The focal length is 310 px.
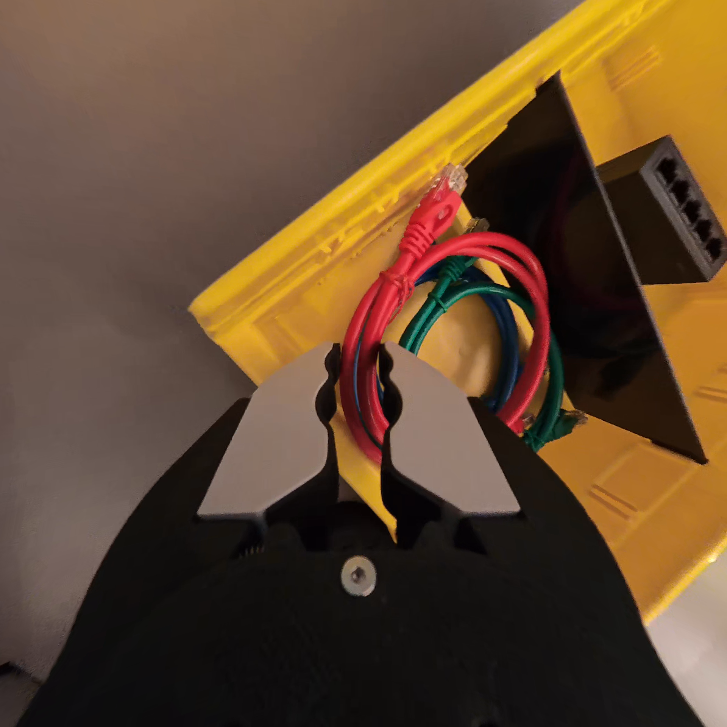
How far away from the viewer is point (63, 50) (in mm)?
136

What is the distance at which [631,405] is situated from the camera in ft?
0.57

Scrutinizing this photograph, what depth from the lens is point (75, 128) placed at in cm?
14.1

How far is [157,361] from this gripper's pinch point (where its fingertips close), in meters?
0.11

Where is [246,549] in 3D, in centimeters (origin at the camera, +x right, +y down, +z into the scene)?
(-2.3, 3.7, 6.1)

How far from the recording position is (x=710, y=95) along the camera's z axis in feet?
0.55

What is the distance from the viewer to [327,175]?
0.557 ft

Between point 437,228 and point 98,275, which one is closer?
point 437,228

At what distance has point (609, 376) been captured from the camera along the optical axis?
17.4cm

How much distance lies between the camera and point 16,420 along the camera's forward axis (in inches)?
6.02

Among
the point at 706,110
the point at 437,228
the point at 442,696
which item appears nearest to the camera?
the point at 442,696

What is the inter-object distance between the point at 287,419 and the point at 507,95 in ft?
0.39

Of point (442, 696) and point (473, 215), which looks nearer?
point (442, 696)

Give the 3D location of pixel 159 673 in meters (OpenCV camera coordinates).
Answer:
(-0.027, 0.041, 0.041)

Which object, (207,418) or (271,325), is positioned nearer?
(271,325)

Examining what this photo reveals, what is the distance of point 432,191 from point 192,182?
12.2cm

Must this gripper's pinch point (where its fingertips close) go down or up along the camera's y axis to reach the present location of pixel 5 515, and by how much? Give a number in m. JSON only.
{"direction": "down", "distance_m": 0.085}

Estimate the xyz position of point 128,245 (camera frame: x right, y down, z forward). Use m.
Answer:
(-0.118, -0.059, 0.153)

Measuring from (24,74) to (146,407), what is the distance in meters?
0.16

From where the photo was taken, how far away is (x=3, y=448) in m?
0.15

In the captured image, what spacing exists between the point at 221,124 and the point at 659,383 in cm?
25.3

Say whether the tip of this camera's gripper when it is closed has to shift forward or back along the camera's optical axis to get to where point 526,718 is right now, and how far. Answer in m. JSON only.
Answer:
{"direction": "back", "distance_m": 0.108}

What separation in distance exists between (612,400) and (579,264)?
95 millimetres

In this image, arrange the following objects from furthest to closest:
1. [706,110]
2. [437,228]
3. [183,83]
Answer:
[706,110], [183,83], [437,228]

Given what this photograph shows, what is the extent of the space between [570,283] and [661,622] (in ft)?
1.29

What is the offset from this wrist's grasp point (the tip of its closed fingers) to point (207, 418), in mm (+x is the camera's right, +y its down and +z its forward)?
(-88, 38, 30)

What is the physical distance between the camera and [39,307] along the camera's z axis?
0.15 meters
